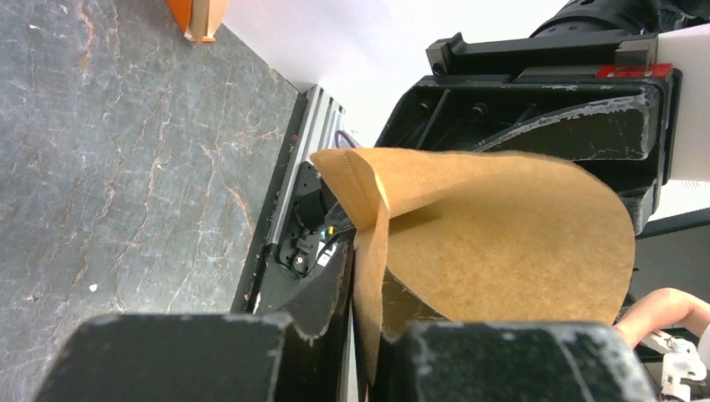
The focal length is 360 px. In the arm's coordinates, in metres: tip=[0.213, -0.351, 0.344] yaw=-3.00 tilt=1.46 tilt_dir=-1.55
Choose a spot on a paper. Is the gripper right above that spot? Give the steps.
Paper: pixel (502, 243)
Where the gripper would land: (356, 247)
Error right in the image ≈ 0.025 m
Error up in the image ≈ -0.006 m
Image right, in the arm's axes = (cos(yaw), sin(yaw)) = (cos(-3.00), sin(-3.00)) = (-0.990, -0.141)
Image up, in the arm's axes = (-sin(yaw), cos(yaw)) = (0.141, -0.990)
Move = error right × image right + error up × image up = 0.025 × (-0.990, -0.141) + (-0.006) × (0.141, -0.990) = (-0.026, 0.002) m
Goal = tip + move = (0.213, -0.351) + (-0.026, 0.002) = (0.187, -0.349) m
Distance to move = √((-0.026)² + 0.002²) = 0.026 m
Lined up (within 0.02 m)? 0.026 ≥ 0.02, so no
